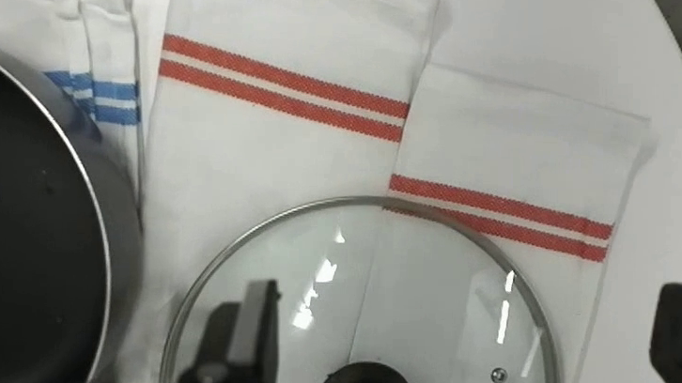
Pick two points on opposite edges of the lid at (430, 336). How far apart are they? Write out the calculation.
Physical span ≈ 22.9 cm
Edge pixels: (204, 272), (557, 372)
Apparent span = sqrt((557 - 204)^2 + (372 - 272)^2) = 367 px
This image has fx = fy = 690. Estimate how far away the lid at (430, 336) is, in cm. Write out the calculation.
Distance = focal length * physical span / apparent span = 690 * 22.9 / 367 = 43.1 cm
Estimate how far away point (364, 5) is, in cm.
40.6
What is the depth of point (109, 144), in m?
0.410
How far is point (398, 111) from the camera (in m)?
0.413
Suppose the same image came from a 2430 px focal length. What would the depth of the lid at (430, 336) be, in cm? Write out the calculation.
Distance = focal length * physical span / apparent span = 2430 * 22.9 / 367 = 151.6 cm
